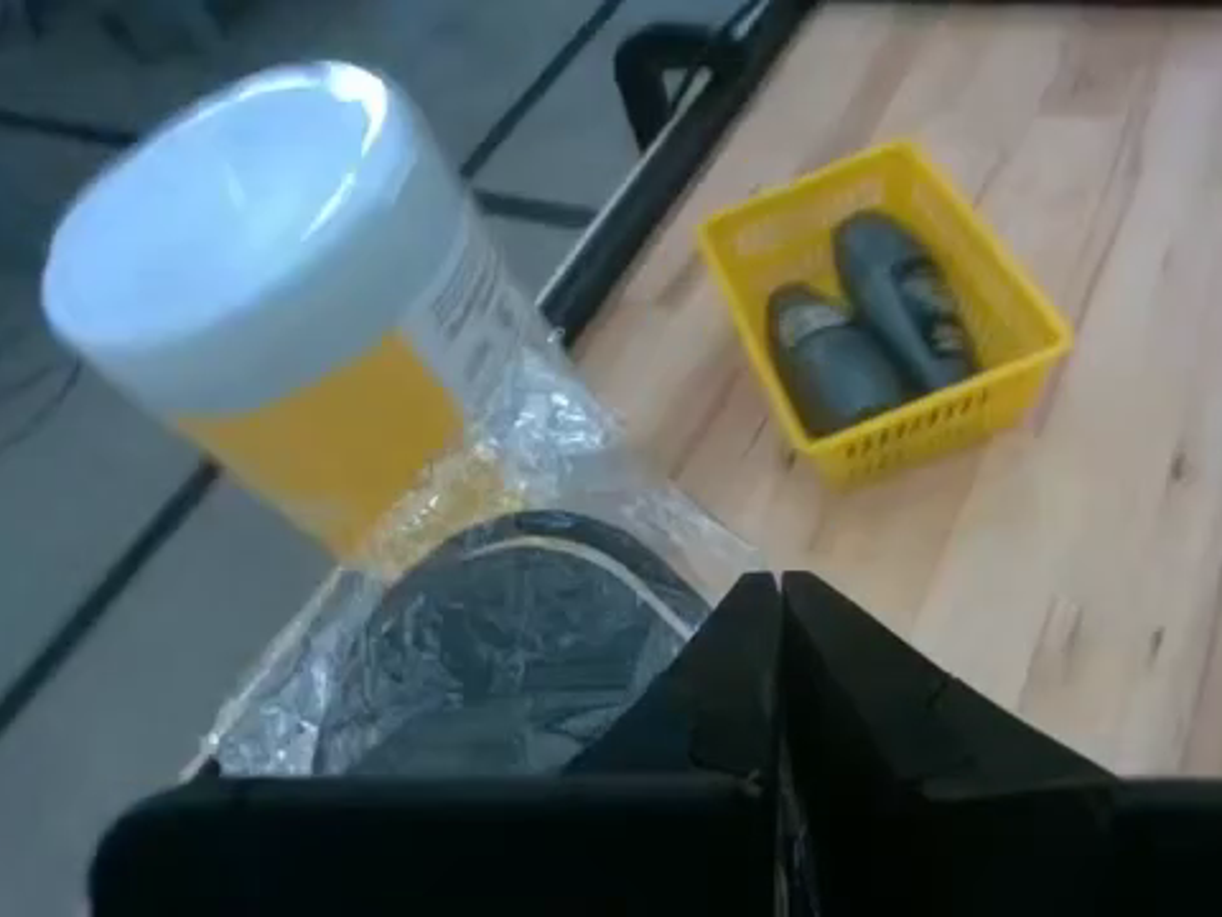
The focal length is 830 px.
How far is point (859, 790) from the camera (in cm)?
7.0
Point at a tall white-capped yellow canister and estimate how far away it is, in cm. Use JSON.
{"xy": [276, 284], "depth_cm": 18.2}
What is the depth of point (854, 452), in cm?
32.1
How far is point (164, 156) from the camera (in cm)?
21.1
